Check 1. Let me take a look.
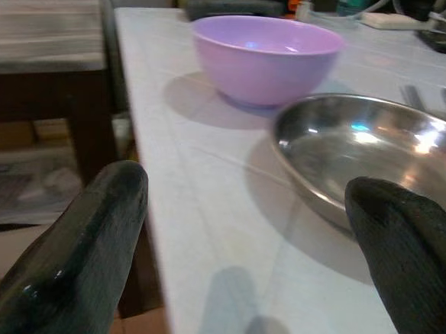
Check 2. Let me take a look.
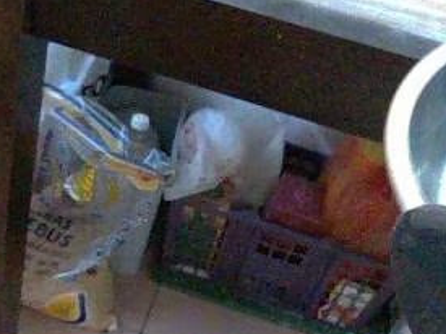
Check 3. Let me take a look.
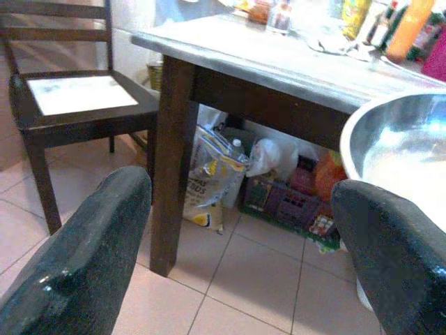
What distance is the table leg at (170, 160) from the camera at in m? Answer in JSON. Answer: {"estimate_m": 0.623}
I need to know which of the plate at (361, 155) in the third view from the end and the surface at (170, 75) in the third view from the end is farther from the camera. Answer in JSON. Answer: {"estimate": "surface at (170, 75) in the third view from the end"}
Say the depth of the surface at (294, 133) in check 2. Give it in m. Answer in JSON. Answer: {"estimate_m": 1.205}
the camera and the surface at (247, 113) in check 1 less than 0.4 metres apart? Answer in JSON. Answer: {"estimate": true}
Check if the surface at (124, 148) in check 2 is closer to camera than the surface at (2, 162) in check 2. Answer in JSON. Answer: {"estimate": false}
